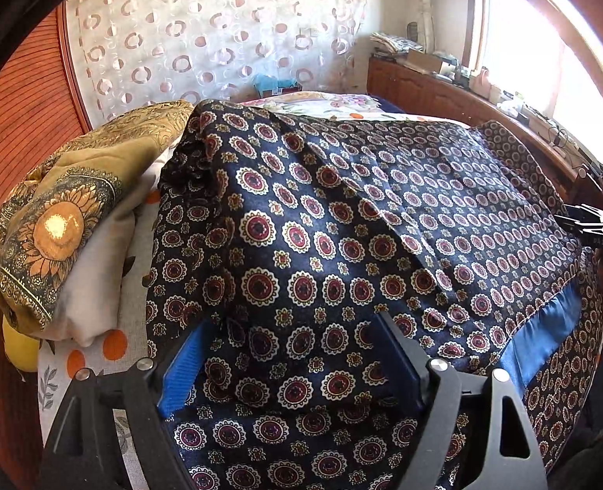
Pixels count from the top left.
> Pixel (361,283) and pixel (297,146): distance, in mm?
~103 mm
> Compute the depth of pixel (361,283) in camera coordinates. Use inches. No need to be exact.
~5 in
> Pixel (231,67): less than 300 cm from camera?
Yes
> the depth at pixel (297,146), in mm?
~161 mm
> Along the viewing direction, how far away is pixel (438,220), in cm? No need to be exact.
~16 cm
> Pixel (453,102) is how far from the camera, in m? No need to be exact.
~1.09 m
